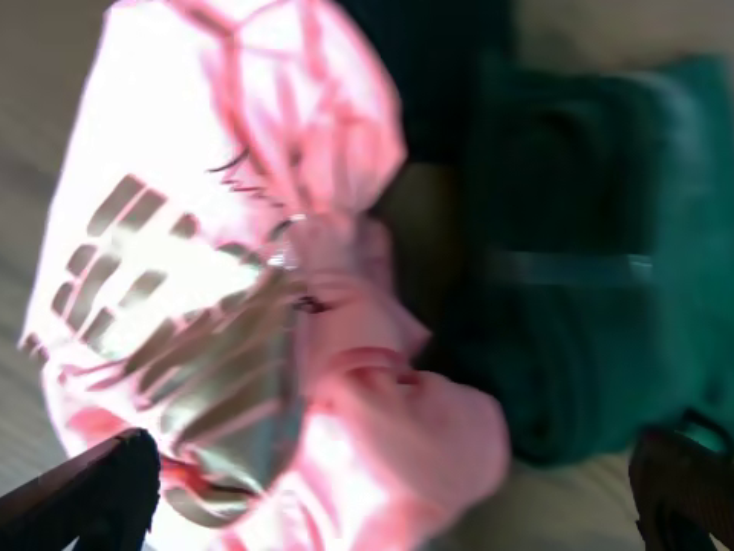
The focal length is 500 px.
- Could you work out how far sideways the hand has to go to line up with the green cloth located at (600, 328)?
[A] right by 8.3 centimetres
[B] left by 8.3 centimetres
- [A] right by 8.3 centimetres
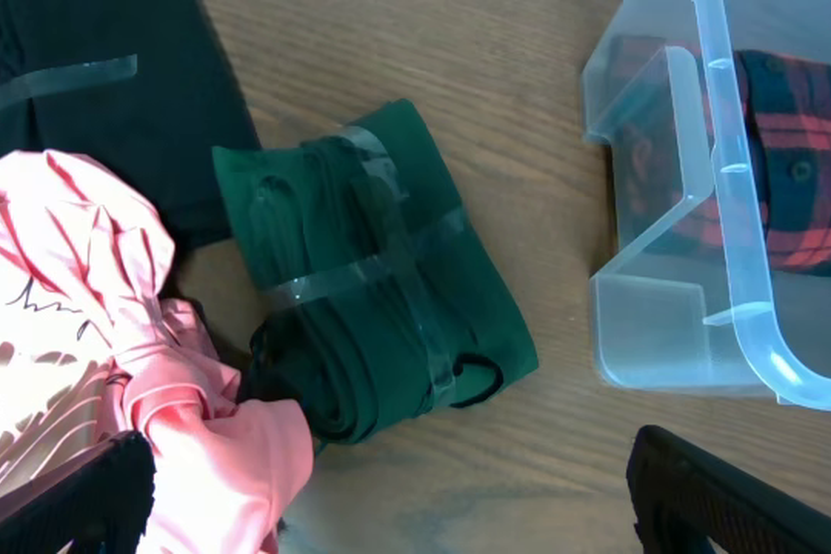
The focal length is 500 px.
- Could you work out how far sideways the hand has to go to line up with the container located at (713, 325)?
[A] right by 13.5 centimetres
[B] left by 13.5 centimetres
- [A] right by 13.5 centimetres
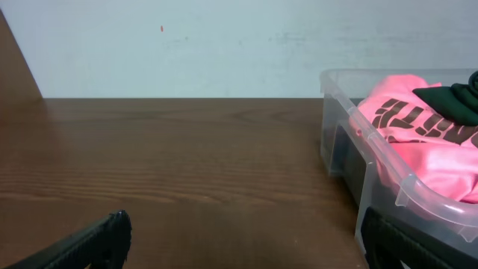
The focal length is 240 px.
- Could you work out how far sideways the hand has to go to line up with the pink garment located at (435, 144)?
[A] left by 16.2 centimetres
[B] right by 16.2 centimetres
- [B] right by 16.2 centimetres
